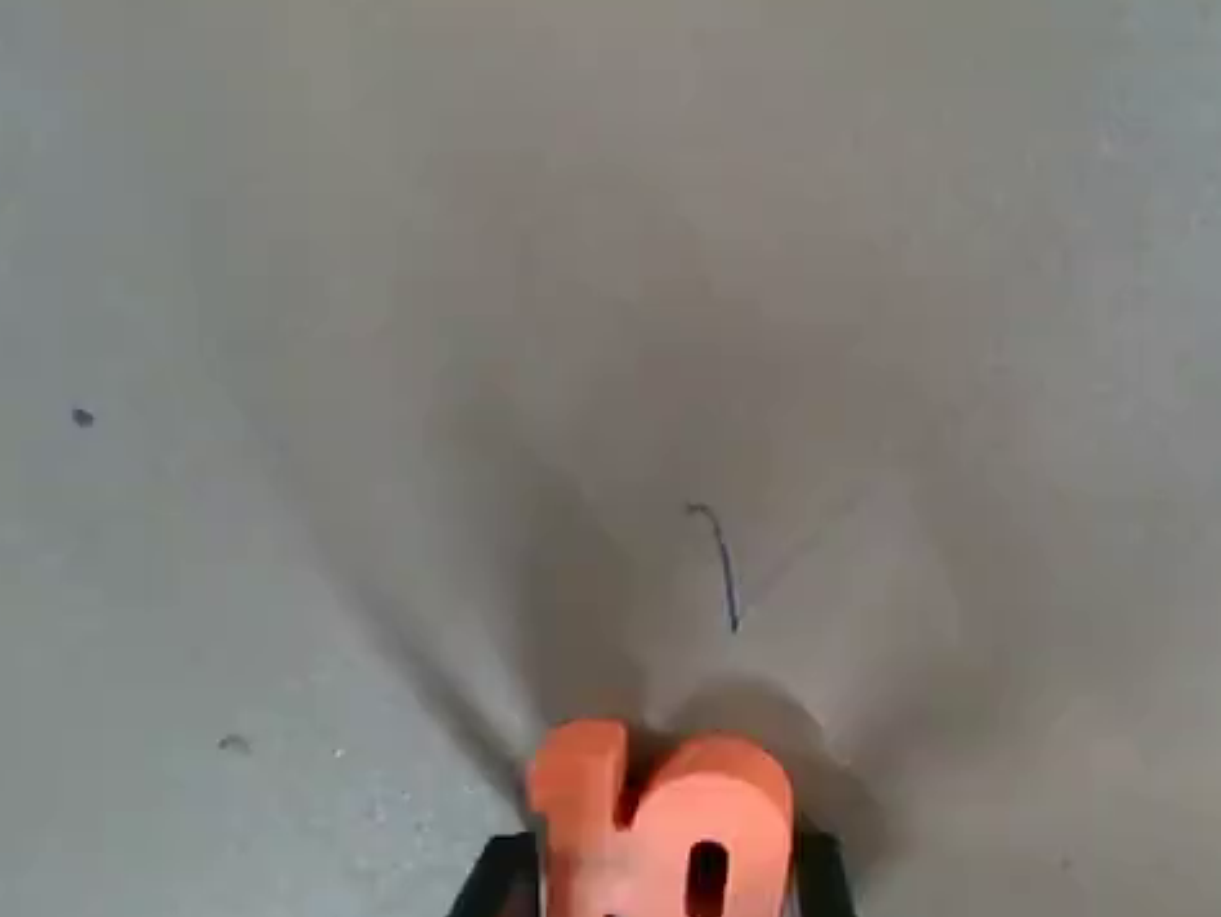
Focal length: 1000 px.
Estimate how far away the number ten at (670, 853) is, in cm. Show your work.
True size ≈ 3.5 cm
Edge pixels: (547, 839), (787, 867)
Size in pixels = sqrt((787 - 547)^2 + (867 - 839)^2) = 242 px
Distance = focal length * true size / size in pixels = 1000 * 3.5 / 242 = 14.5 cm
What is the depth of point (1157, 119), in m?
0.13
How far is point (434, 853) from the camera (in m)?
0.17
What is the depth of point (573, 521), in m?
0.15
